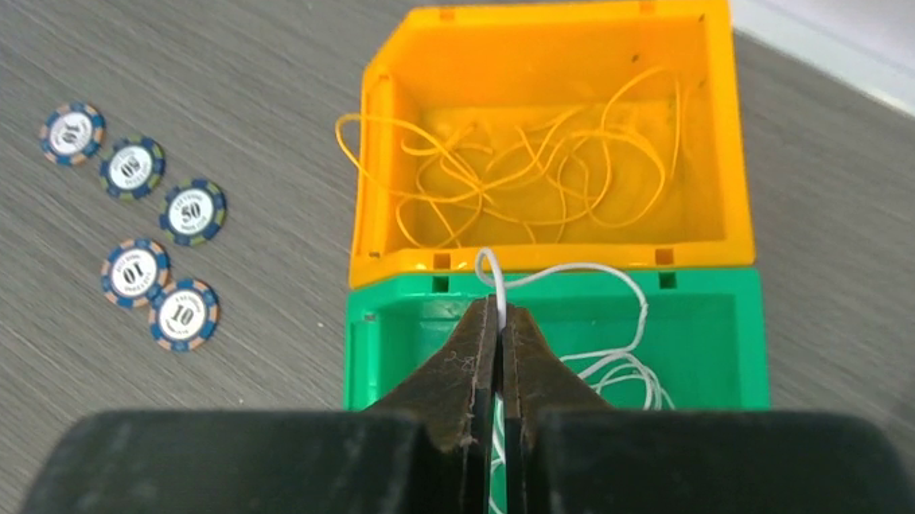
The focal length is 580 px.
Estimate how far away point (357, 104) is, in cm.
34.2
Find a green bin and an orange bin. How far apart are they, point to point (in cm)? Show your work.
Green bin: pixel (732, 330), depth: about 22.3 cm
Orange bin: pixel (712, 101), depth: about 24.0 cm
Offset in the image plane: about 9.2 cm
Depth offset = 24.0 - 22.3 = 1.7 cm
Straight-line distance = sqrt(offset in the image plane^2 + depth offset^2) = sqrt(9.2^2 + 1.7^2) = 9.4 cm
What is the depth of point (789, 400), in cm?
28.5
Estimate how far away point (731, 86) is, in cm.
24.0
